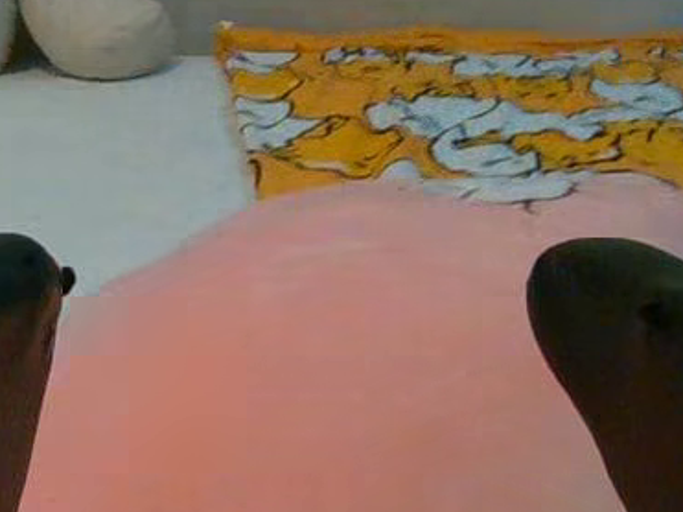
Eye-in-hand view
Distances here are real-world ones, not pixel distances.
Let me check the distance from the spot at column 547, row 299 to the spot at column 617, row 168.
649 millimetres
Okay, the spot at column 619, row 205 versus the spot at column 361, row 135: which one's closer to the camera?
The spot at column 619, row 205
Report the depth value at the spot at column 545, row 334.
109 millimetres
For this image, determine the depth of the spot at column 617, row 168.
712 millimetres
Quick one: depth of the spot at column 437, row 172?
682 millimetres
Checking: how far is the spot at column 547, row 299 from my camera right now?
107 millimetres
